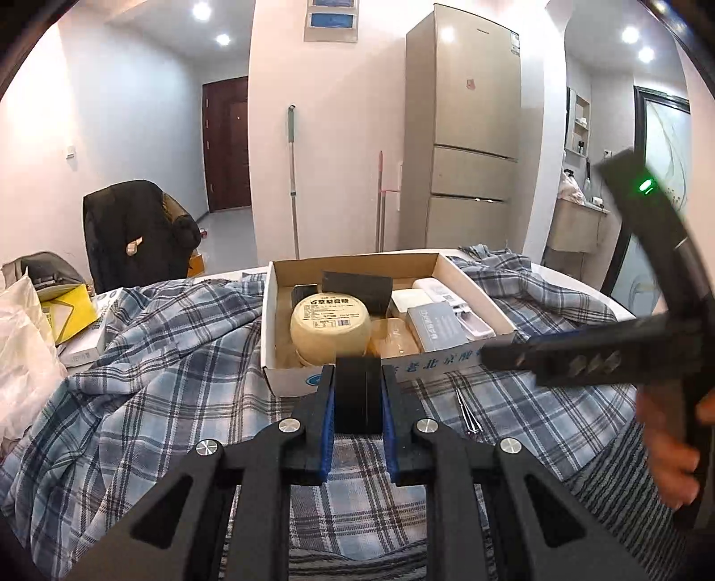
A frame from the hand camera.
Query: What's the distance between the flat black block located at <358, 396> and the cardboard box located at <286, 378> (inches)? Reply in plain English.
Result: Straight-line distance, the flat black block located at <358, 396> to the cardboard box located at <286, 378>: 4.3 in.
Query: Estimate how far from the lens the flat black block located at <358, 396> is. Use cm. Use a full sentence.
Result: The flat black block located at <358, 396> appears at a camera distance of 10.7 cm.
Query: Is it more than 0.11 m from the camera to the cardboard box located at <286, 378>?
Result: yes
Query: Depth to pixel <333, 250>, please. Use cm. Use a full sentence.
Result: Pixel <333, 250> appears at a camera distance of 176.7 cm.
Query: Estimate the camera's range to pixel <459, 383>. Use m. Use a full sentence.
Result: The z-distance from the camera to pixel <459, 383> is 0.235 m.
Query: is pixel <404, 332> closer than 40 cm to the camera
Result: yes
